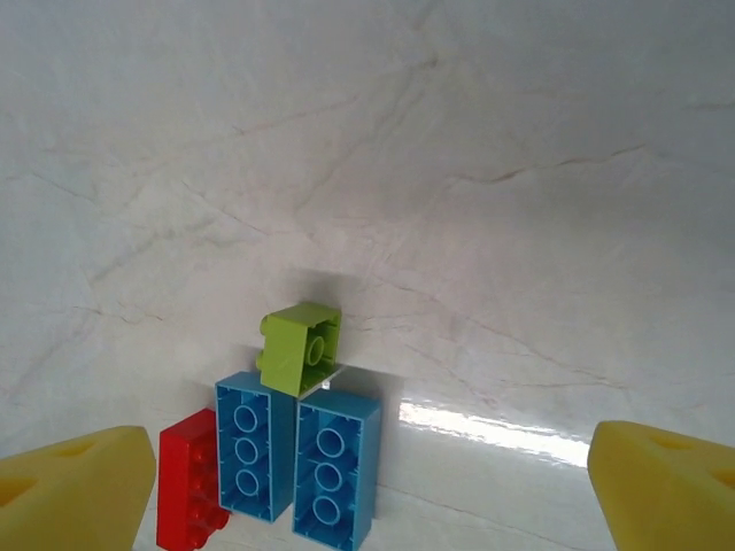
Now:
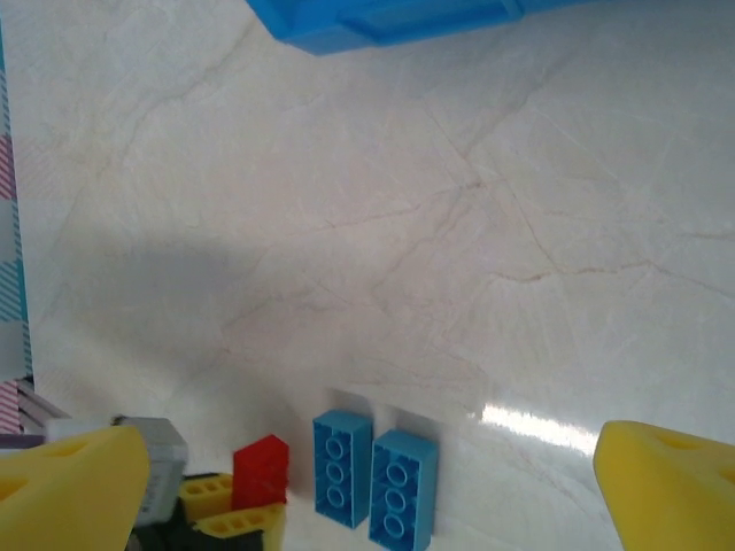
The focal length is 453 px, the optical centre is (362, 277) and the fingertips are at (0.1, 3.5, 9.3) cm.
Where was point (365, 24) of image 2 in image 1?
out of view
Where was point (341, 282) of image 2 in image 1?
[253, 206]
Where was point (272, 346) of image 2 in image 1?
[161, 298]
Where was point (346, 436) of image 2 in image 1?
[261, 400]
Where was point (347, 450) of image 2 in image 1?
[263, 419]
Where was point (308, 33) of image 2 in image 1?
out of view
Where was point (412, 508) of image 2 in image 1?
[350, 485]
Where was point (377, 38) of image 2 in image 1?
out of view
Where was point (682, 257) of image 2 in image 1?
[687, 135]
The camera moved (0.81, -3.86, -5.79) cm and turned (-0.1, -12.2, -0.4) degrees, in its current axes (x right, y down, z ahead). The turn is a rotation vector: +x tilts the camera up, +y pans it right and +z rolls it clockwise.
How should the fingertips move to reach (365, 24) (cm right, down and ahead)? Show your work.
Match in image 1: out of view, so can't triangulate
Depth: about 20.3 cm
Right of the camera = (x - centre x) * depth / focal length = (365 - 362) * 20.3 / 453 = 0.1 cm
Down from the camera = (y - centre y) * depth / focal length = (24 - 277) * 20.3 / 453 = -11.3 cm
From the fingertips = (right, down, depth) - fingertips = (0.1, -11.3, 20.3) - (0.1, 3.5, 9.3) = (0.0, -14.8, 11.0) cm
Would closing now pinch that exact spot? no
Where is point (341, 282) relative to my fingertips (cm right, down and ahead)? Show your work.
Match in image 1: (253, 206)
Lens distortion: small
Corrected for the turn = (253, 206) rotated by (0.1, 12.2, 0.4) degrees = (352, 207)
Parallax in y = 207 - 282 = -75 px
Pixels from centre = 207 - 277 = -70 px
Depth = (focal length * move down - pixels from centre * move ahead) / parallax = (453 * (-3.86) - (-70) * (-5.79)) / (-75) = (-1748.58 - 405.3) / (-75) = -2153.88 / (-75) = 28.7 cm
Right of the camera = (x - centre x) * depth / focal length = (341 - 362) * 28.7 / 453 = -1.3 cm
Down from the camera = (y - centre y) * depth / focal length = (282 - 277) * 28.7 / 453 = 0.3 cm
From the fingertips = (right, down, depth) - fingertips = (-1.3, 0.3, 28.7) - (0.1, 3.5, 9.3) = (-1.4, -3.2, 19.4) cm
Would closing now pinch that exact spot? no
